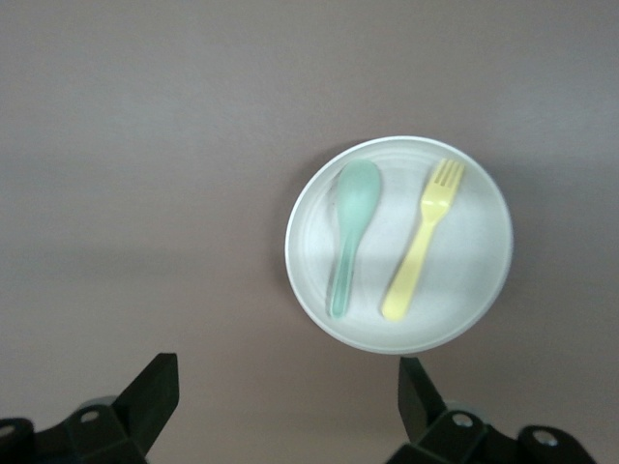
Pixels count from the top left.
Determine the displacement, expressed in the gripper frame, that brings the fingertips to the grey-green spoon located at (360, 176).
Right: 5.2cm, up: 10.0cm and forward: 17.2cm
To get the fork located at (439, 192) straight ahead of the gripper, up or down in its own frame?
Up
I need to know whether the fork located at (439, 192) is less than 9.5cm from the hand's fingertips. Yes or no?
No
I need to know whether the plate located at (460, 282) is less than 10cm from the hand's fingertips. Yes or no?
No
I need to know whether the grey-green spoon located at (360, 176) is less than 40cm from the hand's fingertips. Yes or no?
Yes
